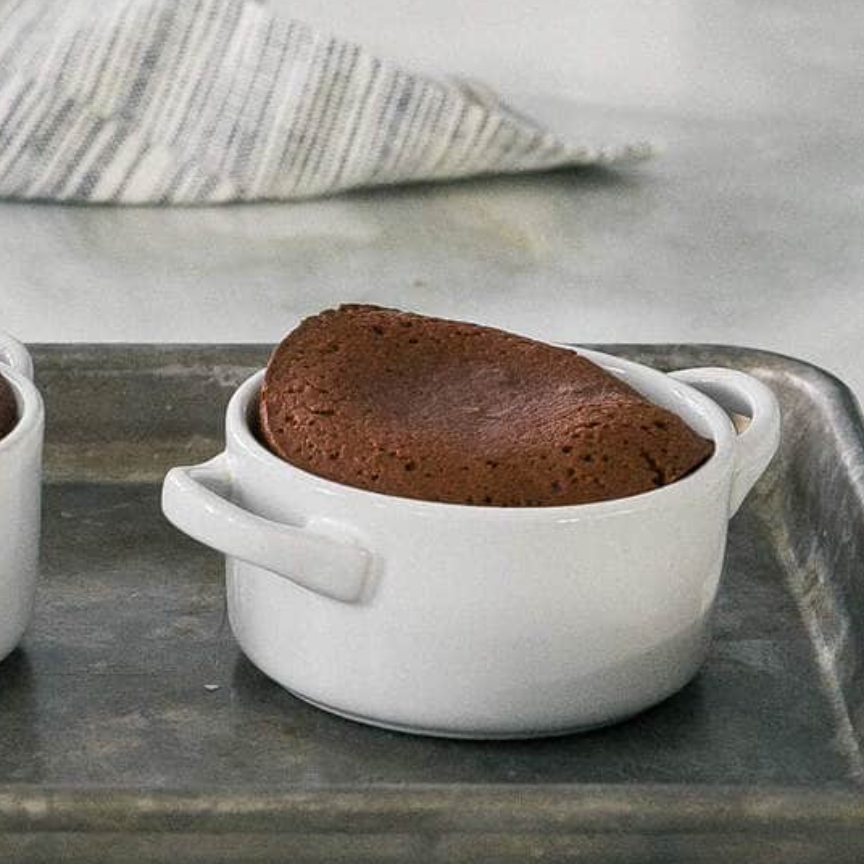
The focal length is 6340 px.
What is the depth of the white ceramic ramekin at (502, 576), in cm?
119.1
